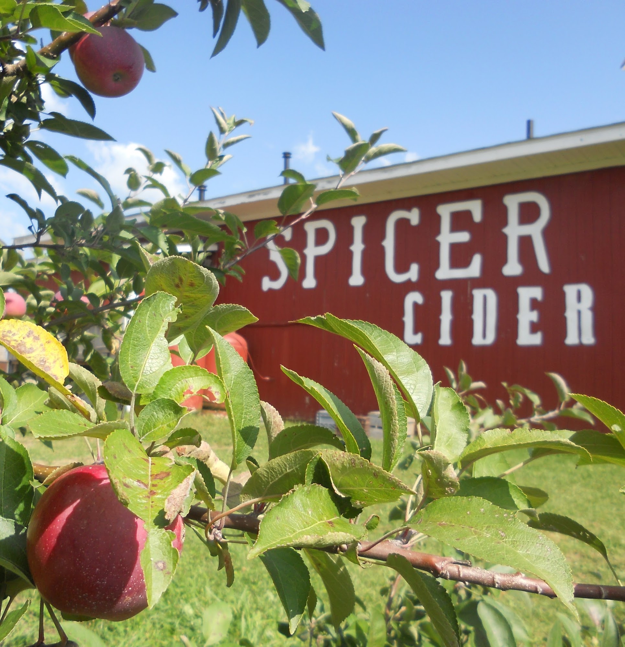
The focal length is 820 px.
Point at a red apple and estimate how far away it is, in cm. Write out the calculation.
Location: (89, 547)
Endpoints: (64, 473), (114, 619)
Size in the image = √((114 − 64)² + (619 − 473)²) = 154 px
Actual size ≈ 7.9 cm
Depth = focal length × actual size ÷ size in the image = 820 × 7.9 ÷ 154 = 42.1 cm
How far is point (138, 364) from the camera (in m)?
0.41
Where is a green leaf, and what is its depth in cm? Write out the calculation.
Location: (496, 539)
Endpoints: (426, 506), (571, 576)
Size in the image = √((571 − 426)² + (576 − 506)²) = 161 px
Actual size ≈ 7.3 cm
Depth = focal length × actual size ÷ size in the image = 820 × 7.3 ÷ 161 = 37.2 cm
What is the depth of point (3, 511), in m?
0.43
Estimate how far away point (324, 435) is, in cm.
42.8
